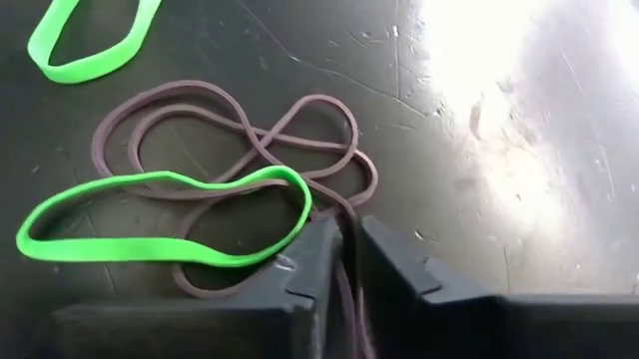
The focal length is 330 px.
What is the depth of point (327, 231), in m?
0.09
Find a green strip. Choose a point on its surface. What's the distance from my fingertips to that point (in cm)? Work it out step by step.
Where the fingertips would meet: at (351, 235), depth ~ 10.9 cm
Green strip: at (125, 250), depth ~ 8.1 cm
Forward = object depth - fingertip depth = 8.1 - 10.9 = -2.8 cm
Right of the fingertips ~ -5.9 cm
Down from the fingertips ~ -0.1 cm
Distance = sqrt(forward**2 + right**2 + down**2) = sqrt((-2.8)**2 + (-5.9)**2 + (-0.1)**2) = 6.5 cm
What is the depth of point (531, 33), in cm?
12.8
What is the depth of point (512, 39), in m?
0.12
